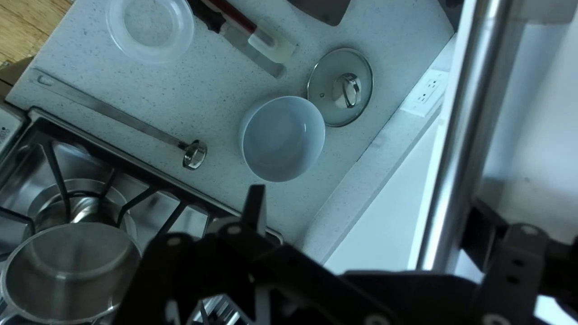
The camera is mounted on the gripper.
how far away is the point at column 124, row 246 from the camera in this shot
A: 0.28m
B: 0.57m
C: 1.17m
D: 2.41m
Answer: B
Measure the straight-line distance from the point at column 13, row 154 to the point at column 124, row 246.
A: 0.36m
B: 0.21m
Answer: B
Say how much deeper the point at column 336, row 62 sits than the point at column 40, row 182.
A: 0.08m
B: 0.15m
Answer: B
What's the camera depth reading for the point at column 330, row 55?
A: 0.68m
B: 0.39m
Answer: A
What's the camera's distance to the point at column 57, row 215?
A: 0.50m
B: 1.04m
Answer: A
